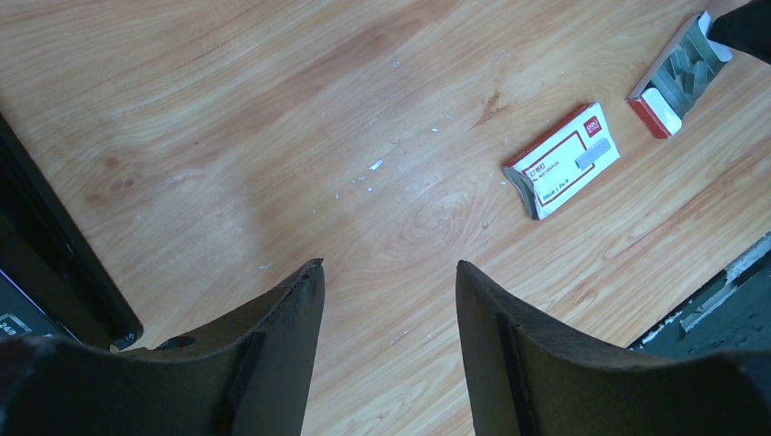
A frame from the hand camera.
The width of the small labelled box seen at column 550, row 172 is 42 mm.
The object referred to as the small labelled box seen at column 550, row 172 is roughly 66 mm long.
